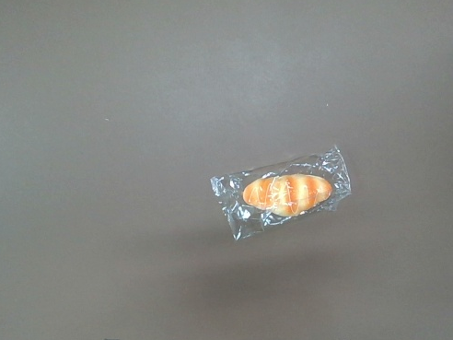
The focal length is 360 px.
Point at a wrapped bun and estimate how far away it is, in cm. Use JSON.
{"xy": [285, 193], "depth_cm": 54.2}
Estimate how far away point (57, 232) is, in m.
0.57
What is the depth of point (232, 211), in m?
0.56
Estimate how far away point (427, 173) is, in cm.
54.7
